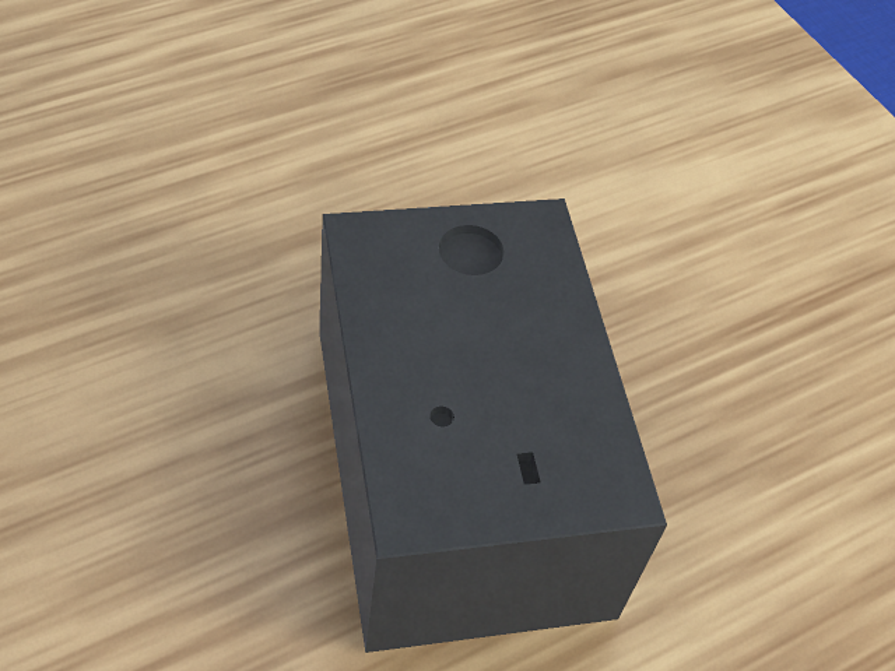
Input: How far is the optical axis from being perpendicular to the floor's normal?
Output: 53°.
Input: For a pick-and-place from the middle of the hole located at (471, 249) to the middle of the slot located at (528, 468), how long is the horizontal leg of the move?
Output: 7.5 cm.
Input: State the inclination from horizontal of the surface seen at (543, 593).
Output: 90°.
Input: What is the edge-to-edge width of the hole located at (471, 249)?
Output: 1.9 cm.
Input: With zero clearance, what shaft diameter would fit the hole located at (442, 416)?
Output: 0.7 cm.
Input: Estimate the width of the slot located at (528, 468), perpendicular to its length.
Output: 0.4 cm.
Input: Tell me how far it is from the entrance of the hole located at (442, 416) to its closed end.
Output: 0.3 cm.
